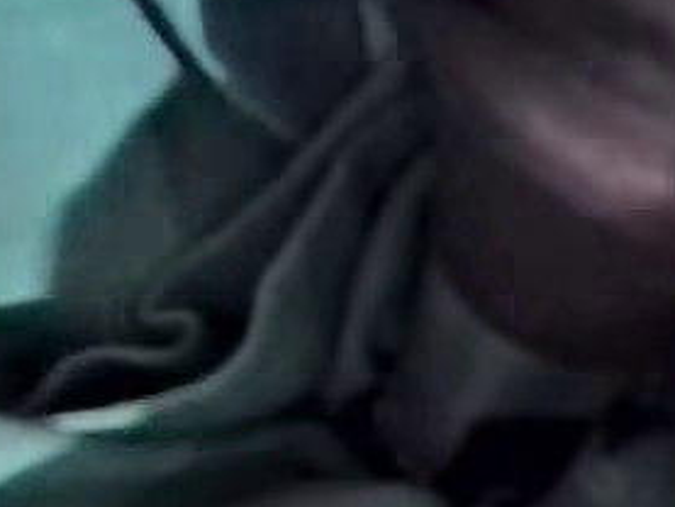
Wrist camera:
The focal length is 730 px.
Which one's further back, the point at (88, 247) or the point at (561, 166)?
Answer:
point at (88, 247)
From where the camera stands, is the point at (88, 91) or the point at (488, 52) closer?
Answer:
point at (488, 52)
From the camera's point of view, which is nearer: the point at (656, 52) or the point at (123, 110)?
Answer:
point at (656, 52)
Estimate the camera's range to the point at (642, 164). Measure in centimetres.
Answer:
6
